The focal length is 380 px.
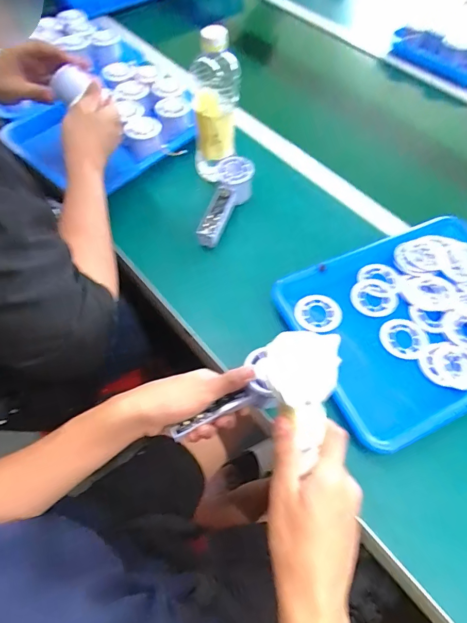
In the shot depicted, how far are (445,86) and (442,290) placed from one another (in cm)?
65.6

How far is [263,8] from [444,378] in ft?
4.64

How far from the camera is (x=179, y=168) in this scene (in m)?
0.65

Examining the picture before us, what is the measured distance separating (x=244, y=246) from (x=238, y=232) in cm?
2.2

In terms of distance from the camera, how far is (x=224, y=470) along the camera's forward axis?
102.9 centimetres

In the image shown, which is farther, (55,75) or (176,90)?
(176,90)

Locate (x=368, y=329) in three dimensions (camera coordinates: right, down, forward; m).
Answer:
(0.184, 0.024, 0.513)

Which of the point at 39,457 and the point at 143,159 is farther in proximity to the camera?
the point at 143,159

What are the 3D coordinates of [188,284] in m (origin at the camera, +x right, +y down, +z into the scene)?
(-0.070, -0.042, 0.586)

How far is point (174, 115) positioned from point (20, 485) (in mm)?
594

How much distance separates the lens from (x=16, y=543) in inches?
12.82

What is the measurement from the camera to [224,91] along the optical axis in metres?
0.53

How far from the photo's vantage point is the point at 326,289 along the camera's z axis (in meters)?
0.53

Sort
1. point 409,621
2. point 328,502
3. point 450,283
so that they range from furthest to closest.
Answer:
point 409,621 → point 450,283 → point 328,502

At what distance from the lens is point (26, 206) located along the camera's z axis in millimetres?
345

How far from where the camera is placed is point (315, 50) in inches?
51.30

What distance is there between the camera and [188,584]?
47.2 centimetres

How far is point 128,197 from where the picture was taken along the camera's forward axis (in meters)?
0.63

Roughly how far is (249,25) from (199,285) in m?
1.22

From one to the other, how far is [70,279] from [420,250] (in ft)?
1.57

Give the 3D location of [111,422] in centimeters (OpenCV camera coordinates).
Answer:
(-12.0, 10.8, 37.1)

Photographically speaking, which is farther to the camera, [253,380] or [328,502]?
[253,380]

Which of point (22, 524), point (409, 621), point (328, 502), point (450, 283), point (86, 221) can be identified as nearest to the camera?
point (328, 502)
